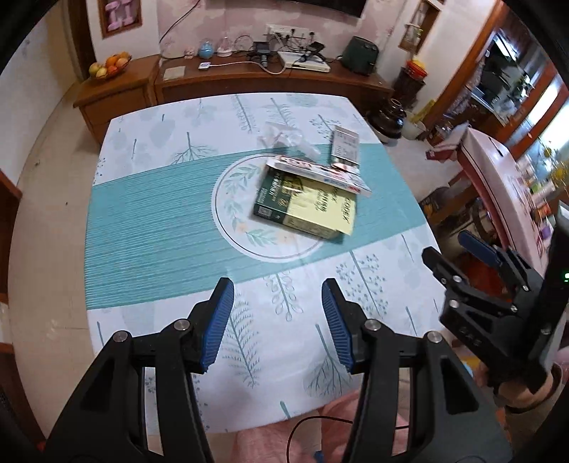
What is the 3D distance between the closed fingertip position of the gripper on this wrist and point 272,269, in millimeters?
175

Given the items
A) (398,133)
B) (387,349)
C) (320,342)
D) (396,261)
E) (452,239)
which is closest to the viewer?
(387,349)

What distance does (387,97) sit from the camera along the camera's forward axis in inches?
59.46

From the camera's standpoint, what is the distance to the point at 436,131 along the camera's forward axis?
71.28 inches

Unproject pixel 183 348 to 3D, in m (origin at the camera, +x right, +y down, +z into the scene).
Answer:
(-0.036, 0.046, 0.068)

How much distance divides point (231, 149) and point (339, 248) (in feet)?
0.861

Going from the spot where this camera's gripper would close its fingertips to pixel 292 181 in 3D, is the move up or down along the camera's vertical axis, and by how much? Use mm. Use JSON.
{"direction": "up", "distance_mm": 106}

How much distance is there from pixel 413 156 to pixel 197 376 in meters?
2.128

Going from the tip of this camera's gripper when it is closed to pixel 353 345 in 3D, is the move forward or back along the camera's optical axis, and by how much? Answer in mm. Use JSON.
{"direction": "back", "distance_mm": 59}

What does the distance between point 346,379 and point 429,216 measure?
1329mm

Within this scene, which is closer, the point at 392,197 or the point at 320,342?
the point at 320,342

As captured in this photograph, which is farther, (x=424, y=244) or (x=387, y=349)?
(x=424, y=244)

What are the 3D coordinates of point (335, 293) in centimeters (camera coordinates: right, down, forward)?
(2.8, 3.3, 10.3)

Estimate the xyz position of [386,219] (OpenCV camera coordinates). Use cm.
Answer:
(20.5, -1.4, 38.5)

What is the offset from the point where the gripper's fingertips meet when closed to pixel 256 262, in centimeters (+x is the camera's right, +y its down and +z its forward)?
(-3.2, 1.5, 17.3)

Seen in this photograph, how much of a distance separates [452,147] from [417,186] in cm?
77.6

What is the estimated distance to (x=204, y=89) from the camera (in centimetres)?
106.9

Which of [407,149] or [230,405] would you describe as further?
[407,149]

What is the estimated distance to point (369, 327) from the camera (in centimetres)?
7.6

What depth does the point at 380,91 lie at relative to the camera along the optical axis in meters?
1.440

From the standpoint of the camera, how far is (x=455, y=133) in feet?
5.649

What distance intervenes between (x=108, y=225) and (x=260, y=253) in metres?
0.258

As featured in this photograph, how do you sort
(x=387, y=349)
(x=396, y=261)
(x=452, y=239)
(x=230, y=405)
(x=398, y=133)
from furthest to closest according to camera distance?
(x=398, y=133), (x=452, y=239), (x=396, y=261), (x=230, y=405), (x=387, y=349)

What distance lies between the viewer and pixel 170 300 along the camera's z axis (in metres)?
0.257

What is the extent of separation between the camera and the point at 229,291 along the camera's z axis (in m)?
0.116

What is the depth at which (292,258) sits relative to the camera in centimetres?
31.7

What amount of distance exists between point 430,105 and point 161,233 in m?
2.473
